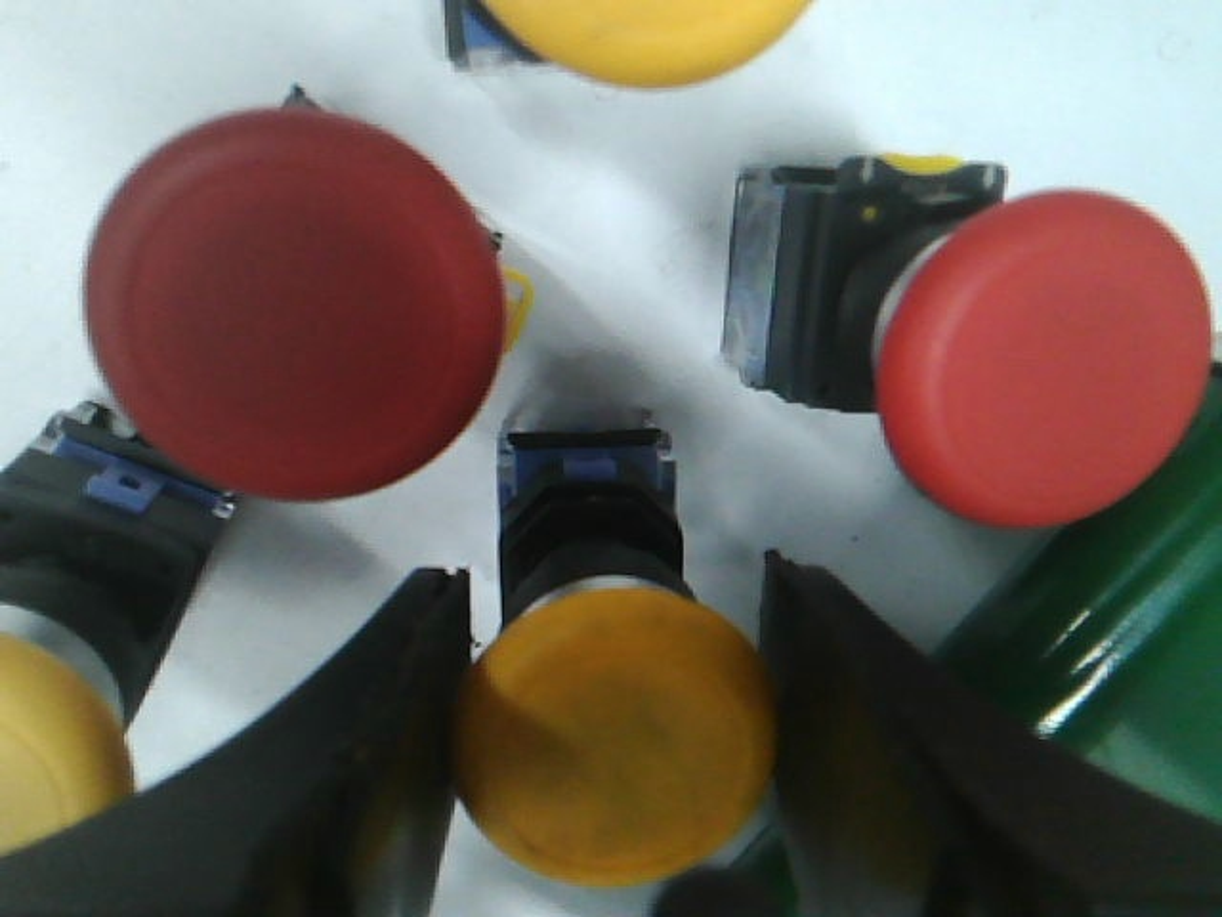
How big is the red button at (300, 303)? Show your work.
True span ≈ 3.7 cm
Edges: (86, 303), (503, 303)
Apparent span = 503 - 86 = 417 px
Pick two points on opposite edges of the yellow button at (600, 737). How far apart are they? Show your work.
True span ≈ 3.6 cm
Edges: (455, 737), (774, 737)
Apparent span = 774 - 455 = 319 px
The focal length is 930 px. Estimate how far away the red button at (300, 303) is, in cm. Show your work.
Distance = focal length × true span / apparent span = 930 × 3.7 / 417 = 8.3 cm
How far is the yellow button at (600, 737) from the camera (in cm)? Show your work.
Distance = focal length × true span / apparent span = 930 × 3.6 / 319 = 10.5 cm
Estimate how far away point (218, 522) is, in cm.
14.1
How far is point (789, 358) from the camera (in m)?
0.142
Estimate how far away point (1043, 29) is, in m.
0.168
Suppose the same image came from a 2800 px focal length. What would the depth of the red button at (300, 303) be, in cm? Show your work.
Distance = focal length × true span / apparent span = 2800 × 3.7 / 417 = 24.8 cm
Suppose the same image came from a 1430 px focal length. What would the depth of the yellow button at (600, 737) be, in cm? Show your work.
Distance = focal length × true span / apparent span = 1430 × 3.6 / 319 = 16.1 cm
